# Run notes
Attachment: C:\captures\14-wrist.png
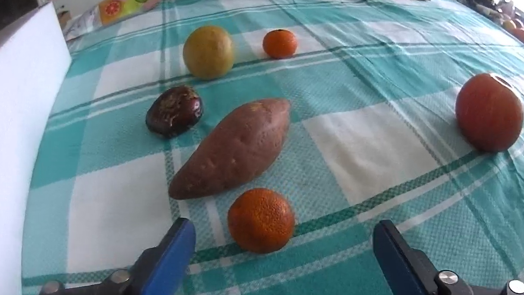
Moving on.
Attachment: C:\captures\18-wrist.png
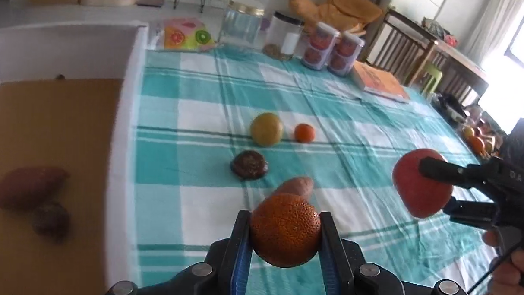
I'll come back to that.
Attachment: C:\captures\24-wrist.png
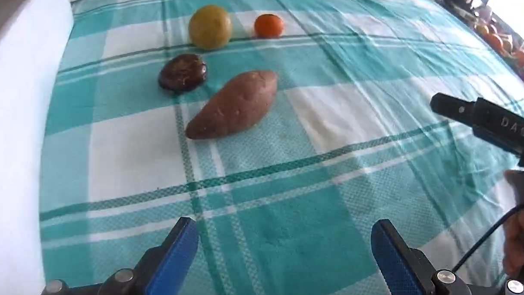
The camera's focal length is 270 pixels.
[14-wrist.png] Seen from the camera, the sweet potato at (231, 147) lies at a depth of 13.5 centimetres.
